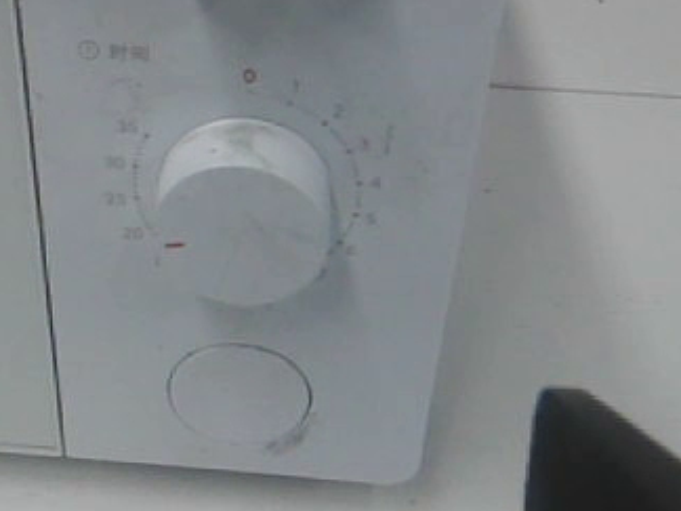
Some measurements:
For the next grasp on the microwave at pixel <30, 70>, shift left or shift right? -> left
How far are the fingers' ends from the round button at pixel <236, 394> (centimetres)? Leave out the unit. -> 14.3
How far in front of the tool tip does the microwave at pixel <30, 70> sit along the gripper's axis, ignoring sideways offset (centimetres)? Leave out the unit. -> 10.9
